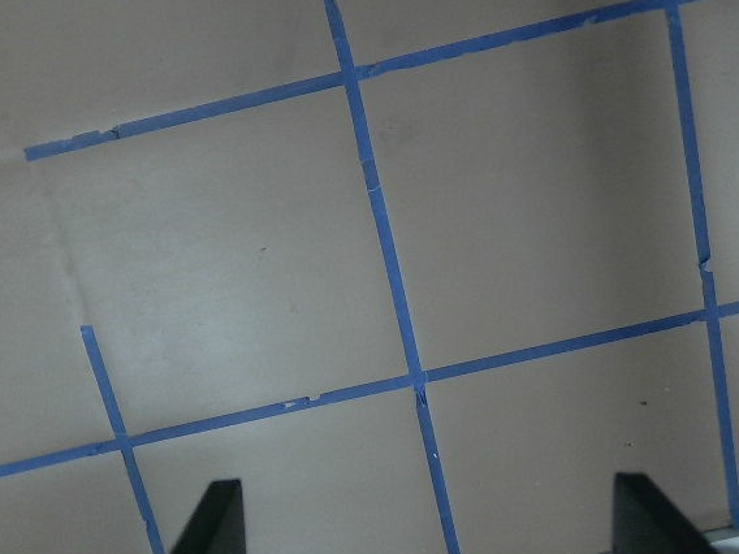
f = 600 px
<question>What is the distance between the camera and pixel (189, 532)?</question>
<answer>roughly 12.1cm</answer>
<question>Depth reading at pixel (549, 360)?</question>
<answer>roughly 48.0cm</answer>
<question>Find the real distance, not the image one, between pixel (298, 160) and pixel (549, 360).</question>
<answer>roughly 25.3cm</answer>
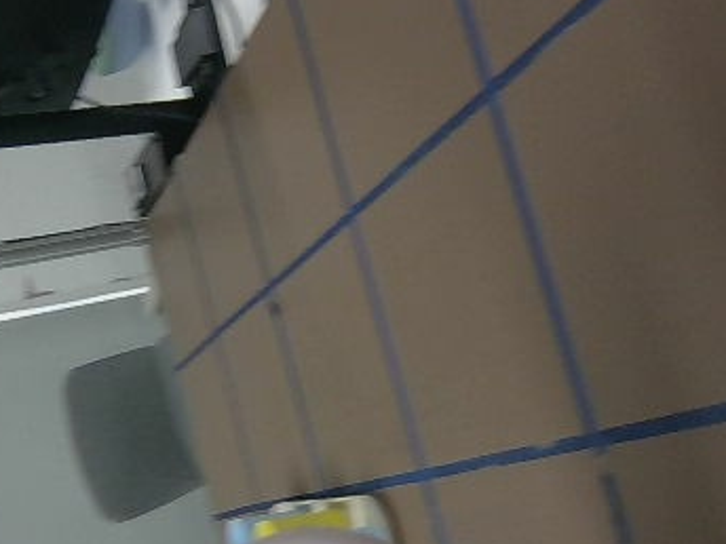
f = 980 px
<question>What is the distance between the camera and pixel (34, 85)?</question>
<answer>roughly 114.4cm</answer>
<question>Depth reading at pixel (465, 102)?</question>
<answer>roughly 67.1cm</answer>
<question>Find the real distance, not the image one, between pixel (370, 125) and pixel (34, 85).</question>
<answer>roughly 54.6cm</answer>
